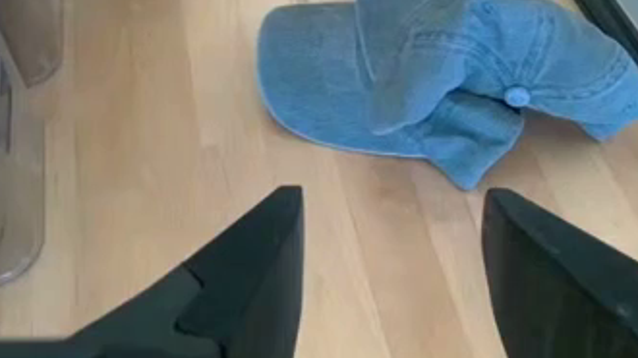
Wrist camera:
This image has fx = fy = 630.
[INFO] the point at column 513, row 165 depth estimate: 45 cm
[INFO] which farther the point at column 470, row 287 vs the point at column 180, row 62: the point at column 180, row 62
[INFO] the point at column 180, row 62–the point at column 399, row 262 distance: 25 cm
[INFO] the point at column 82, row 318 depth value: 41 cm
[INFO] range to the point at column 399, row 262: 42 cm
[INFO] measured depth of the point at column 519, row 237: 9 cm
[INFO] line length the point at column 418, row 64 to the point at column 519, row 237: 30 cm
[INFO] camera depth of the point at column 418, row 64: 38 cm
